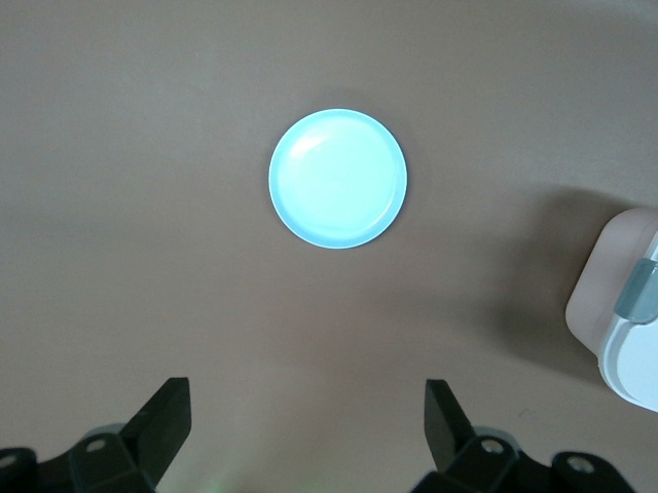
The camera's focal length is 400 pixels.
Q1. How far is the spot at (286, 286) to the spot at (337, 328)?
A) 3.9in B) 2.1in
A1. A

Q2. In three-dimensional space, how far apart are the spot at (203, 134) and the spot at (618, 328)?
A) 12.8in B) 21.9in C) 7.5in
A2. B

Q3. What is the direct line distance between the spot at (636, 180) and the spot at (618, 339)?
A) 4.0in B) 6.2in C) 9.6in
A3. C

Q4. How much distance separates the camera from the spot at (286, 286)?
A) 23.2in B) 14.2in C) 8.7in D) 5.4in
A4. A

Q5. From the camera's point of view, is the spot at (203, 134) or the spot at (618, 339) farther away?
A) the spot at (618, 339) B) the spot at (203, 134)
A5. B

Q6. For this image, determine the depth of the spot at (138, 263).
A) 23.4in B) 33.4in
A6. A

